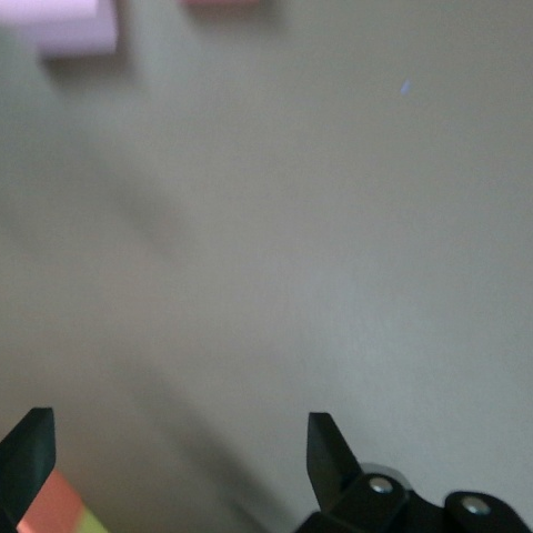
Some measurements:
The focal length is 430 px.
Does aligning the hand with the purple block located at x=61, y=28 involve moving right? no
Should the arm shift up or down, in the image from its camera, to be aimed at the purple block located at x=61, y=28? up
